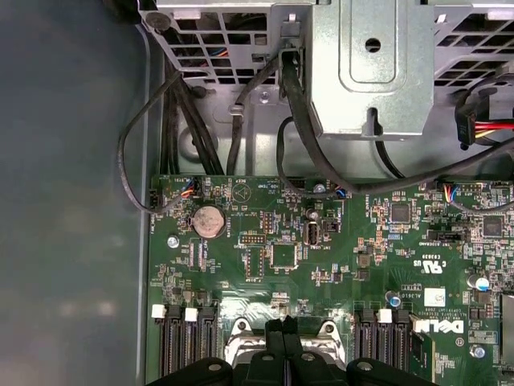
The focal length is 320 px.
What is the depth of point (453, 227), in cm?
20.1
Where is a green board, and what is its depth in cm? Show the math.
Location: (258, 271)
Edge pixels: (149, 278), (508, 283)
Size in the image = √((508 − 149)² + (283 − 278)²) = 359 px
Real size ≈ 23.0 cm
Depth = focal length × real size ÷ size in the image = 320 × 23.0 ÷ 359 = 20.5 cm
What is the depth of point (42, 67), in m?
0.115
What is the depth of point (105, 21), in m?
0.154
